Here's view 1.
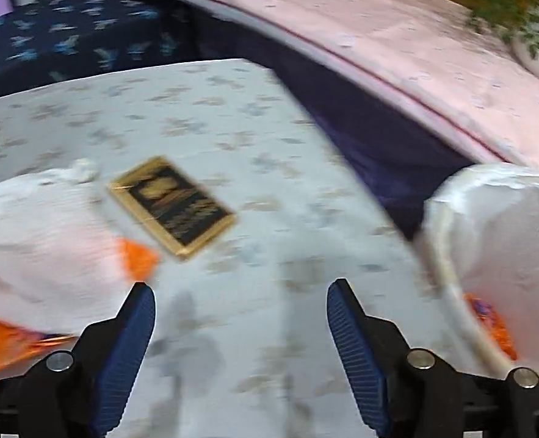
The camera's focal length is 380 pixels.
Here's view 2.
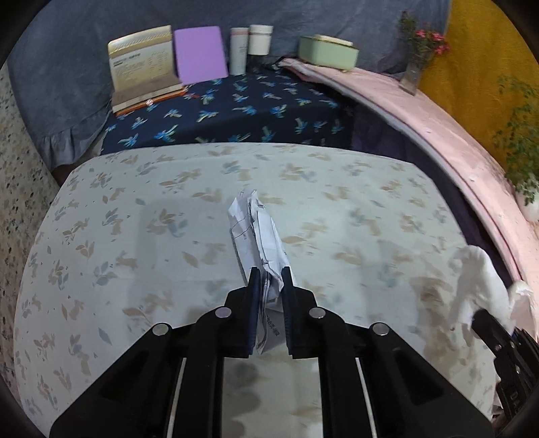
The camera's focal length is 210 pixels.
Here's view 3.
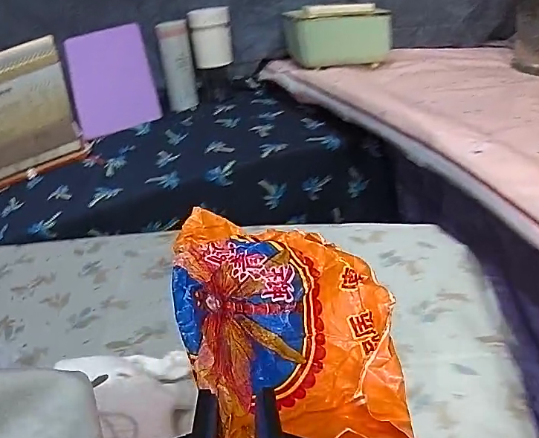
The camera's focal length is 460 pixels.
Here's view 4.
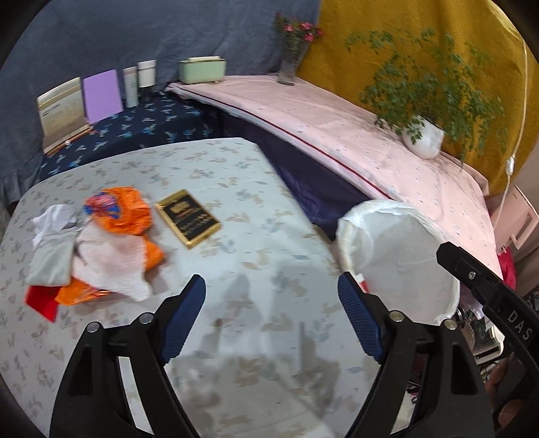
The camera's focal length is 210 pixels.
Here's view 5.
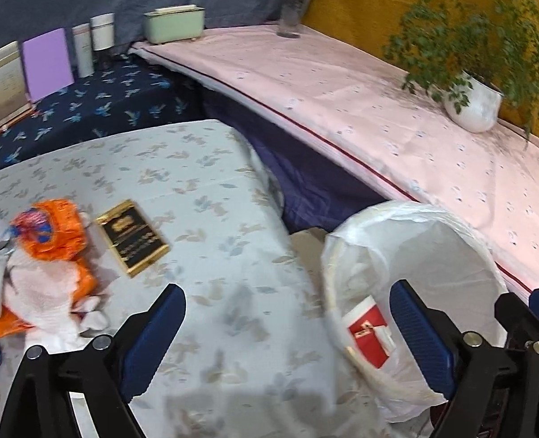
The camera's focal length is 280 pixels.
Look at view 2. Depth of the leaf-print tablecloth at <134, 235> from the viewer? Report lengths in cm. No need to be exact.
18

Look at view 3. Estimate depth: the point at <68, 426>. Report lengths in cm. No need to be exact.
13

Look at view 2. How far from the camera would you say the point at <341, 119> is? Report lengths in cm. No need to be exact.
57

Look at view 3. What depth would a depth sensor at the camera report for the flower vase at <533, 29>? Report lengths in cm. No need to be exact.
85

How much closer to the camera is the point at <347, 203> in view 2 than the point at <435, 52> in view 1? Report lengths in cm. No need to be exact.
29

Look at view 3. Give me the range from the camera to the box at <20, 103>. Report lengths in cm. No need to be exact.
80

